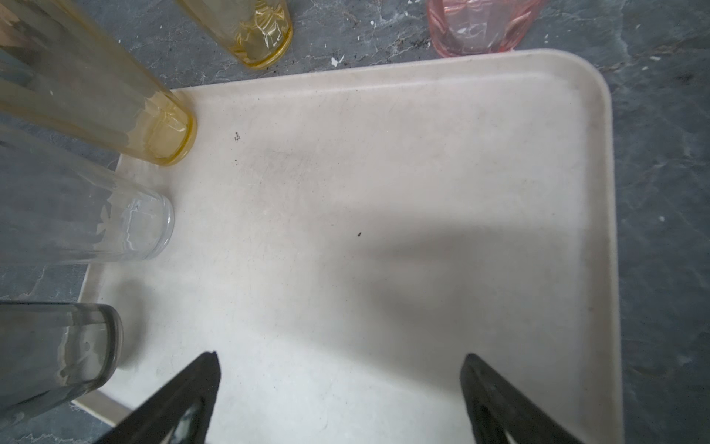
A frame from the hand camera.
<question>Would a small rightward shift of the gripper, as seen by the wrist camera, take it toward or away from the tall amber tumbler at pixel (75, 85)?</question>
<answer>away from</answer>
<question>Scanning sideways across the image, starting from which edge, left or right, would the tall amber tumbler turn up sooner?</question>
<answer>left</answer>
